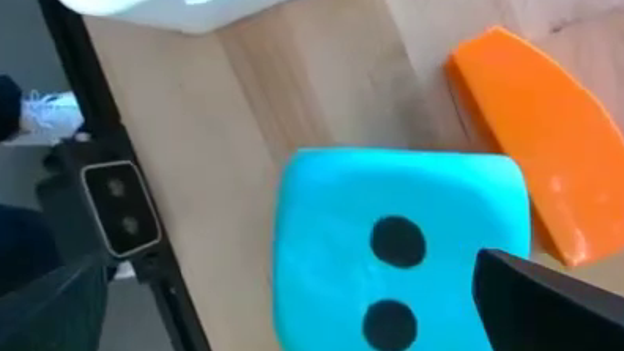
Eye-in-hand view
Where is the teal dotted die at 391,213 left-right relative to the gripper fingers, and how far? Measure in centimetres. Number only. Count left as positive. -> -3.2
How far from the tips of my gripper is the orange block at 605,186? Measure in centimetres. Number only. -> 14.2
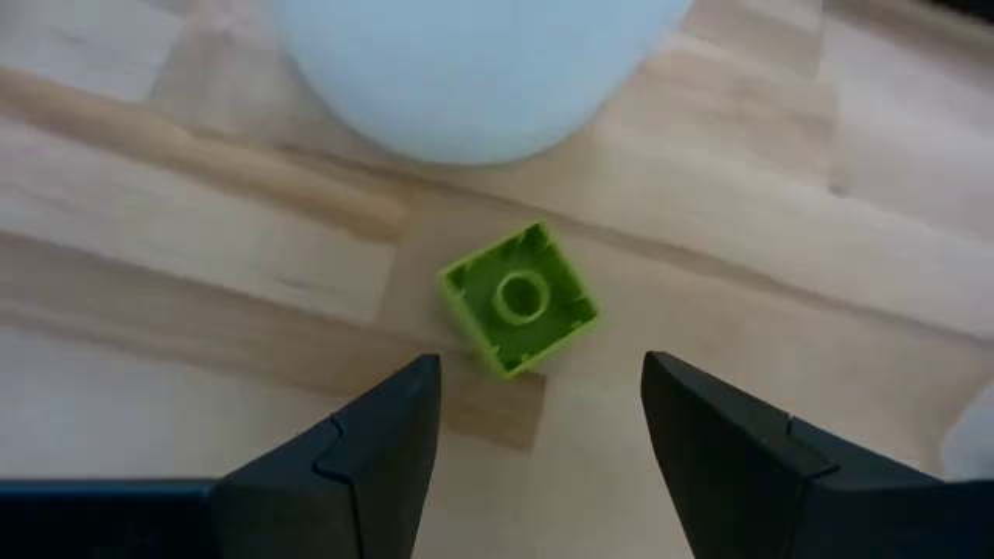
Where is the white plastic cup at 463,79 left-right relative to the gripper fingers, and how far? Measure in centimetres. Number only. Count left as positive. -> 1.8
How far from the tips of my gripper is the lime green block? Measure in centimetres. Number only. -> 3.1
